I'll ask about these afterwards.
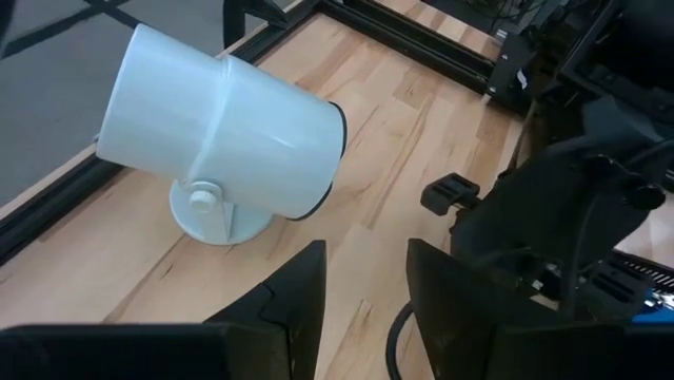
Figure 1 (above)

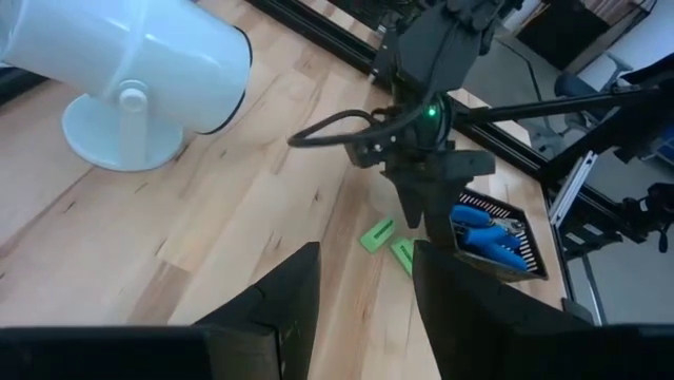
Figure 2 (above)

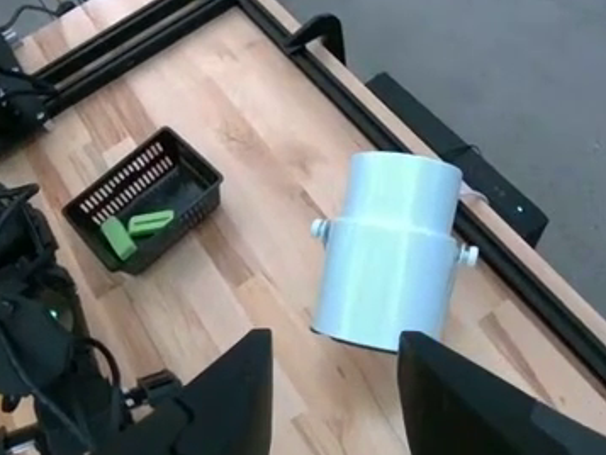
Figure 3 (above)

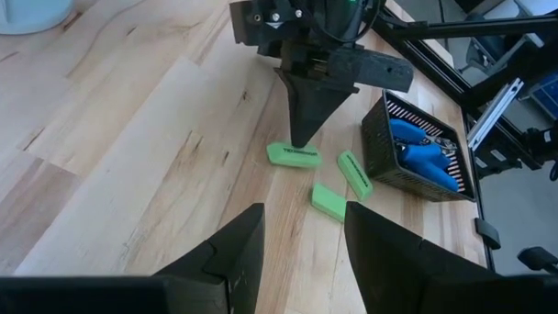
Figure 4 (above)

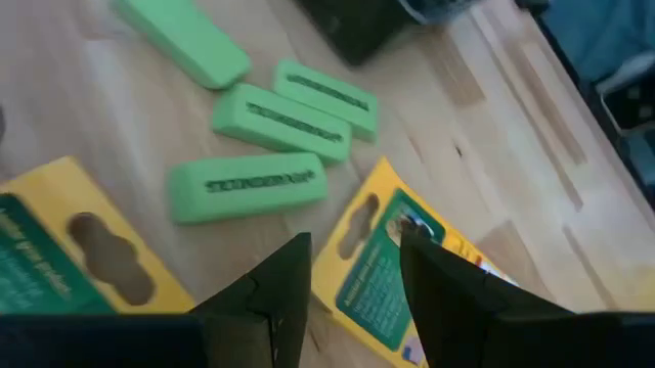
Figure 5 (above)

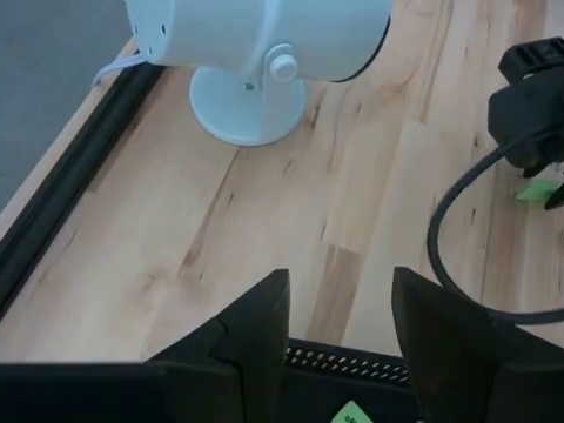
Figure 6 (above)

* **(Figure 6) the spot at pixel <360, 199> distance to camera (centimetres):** 32.4
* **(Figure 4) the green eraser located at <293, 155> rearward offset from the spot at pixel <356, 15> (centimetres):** 6.3
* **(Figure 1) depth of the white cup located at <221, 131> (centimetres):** 21.5
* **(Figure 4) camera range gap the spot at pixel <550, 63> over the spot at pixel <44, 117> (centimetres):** 31.2
